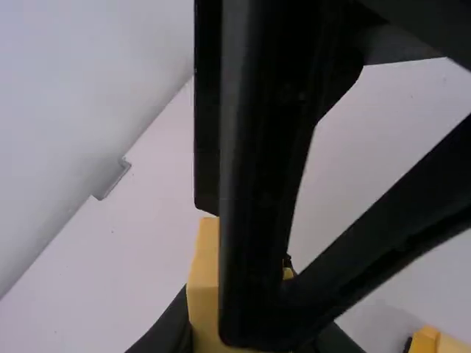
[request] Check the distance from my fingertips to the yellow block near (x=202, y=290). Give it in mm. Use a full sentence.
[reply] The distance from the fingertips to the yellow block near (x=202, y=290) is 39mm.
